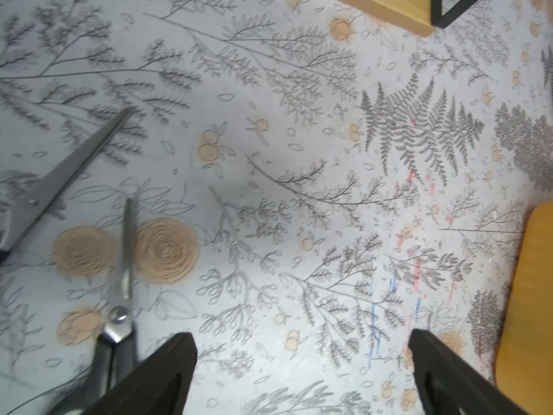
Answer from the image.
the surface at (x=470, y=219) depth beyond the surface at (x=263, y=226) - 0.054 m.
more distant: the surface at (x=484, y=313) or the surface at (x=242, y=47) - The surface at (x=484, y=313).
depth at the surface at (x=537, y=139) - 0.256 m.
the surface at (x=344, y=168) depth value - 0.187 m.
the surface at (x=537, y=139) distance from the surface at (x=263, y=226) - 0.350 m.
